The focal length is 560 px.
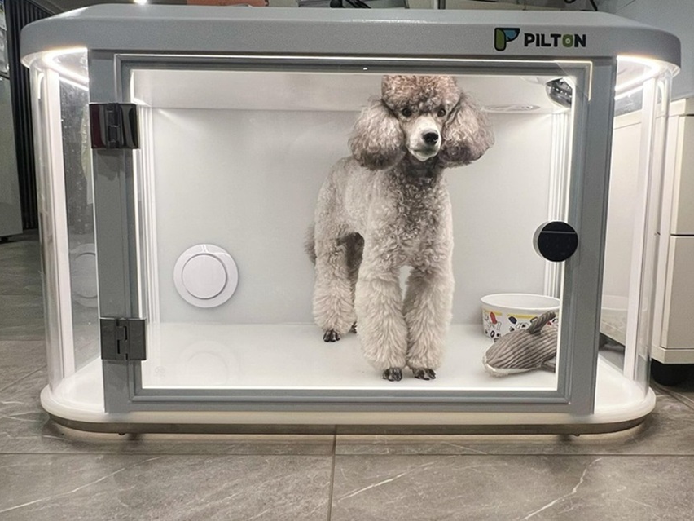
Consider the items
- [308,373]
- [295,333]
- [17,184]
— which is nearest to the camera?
[308,373]

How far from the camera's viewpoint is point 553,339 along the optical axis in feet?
3.31

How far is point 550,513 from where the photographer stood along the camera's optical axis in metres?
0.71

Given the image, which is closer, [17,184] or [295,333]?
[295,333]

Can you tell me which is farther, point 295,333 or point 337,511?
point 295,333

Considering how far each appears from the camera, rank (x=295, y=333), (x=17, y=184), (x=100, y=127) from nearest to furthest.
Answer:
(x=100, y=127) → (x=295, y=333) → (x=17, y=184)

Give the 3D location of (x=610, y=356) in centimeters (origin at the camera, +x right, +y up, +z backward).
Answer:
(48, -18, -102)

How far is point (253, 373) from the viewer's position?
100cm

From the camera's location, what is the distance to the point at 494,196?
3.53 ft

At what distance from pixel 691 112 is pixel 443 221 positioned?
1.78ft

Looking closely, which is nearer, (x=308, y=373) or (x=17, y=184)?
(x=308, y=373)

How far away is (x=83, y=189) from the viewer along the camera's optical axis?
0.94 metres

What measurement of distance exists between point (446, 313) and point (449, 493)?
1.19 ft

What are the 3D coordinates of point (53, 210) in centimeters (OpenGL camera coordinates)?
(-50, 8, -95)

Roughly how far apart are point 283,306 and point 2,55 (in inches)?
167

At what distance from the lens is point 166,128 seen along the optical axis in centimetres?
109

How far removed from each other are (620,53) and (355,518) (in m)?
0.77

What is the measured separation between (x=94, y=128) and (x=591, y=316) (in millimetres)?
831

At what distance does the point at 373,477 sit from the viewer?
2.62 feet

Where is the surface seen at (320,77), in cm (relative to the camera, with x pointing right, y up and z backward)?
(-4, 30, -91)

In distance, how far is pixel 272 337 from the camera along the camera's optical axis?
1.16 metres

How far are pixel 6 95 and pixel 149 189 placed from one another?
4.15 m

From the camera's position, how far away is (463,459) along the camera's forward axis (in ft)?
2.79
